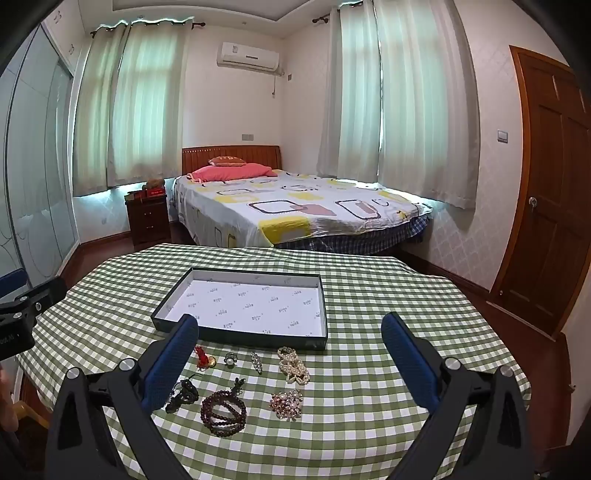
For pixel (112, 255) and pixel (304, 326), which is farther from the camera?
Pixel (112, 255)
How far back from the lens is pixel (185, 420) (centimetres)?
About 22.3 cm
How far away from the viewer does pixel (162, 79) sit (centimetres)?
About 167.5 cm
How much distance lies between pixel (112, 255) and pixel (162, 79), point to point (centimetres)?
About 201.6 cm
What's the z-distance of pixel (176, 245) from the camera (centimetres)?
About 83.0 cm
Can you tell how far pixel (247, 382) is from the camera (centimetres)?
About 30.1 cm
